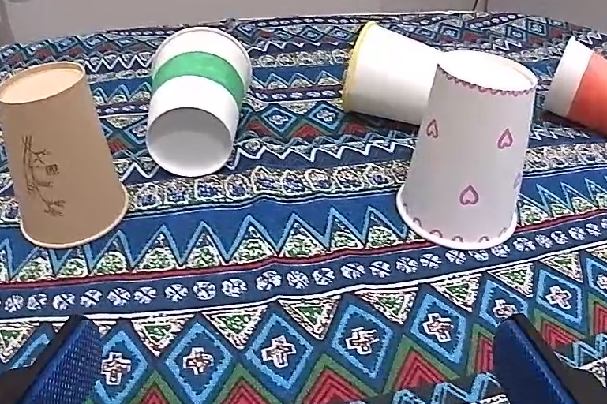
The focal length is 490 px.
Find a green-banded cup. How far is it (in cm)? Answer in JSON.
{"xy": [198, 111], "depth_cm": 27.4}
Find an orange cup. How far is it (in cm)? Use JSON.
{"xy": [601, 91], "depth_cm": 33.4}
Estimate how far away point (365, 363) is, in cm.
19.3
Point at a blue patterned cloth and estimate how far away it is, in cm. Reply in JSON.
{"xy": [297, 301], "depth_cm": 22.3}
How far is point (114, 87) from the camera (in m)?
0.421
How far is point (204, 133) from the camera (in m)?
0.286
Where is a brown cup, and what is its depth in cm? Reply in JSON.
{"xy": [60, 158], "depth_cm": 22.5}
